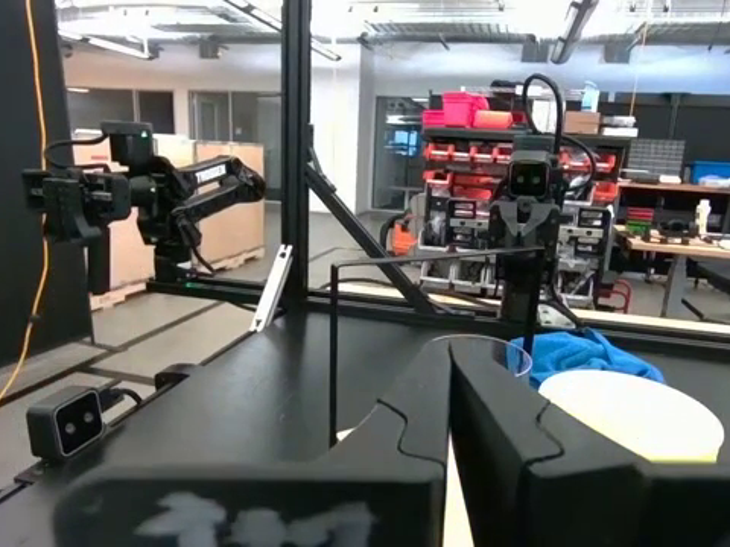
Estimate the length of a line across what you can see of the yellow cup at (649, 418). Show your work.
Physical size ≈ 8.0 cm
Edge pixels: (560, 374), (716, 452)
Apparent size = √((716 - 560)² + (452 - 374)²) = 174 px
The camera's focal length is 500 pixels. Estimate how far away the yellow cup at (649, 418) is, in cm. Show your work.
Distance from the camera = focal length × physical size / apparent size = 500 × 8.0 / 174 = 23.0 cm
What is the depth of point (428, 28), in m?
4.44
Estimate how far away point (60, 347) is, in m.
2.27
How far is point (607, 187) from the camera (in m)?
2.03
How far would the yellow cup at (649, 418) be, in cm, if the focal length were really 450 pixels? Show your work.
Distance from the camera = focal length × physical size / apparent size = 450 × 8.0 / 174 = 20.7 cm
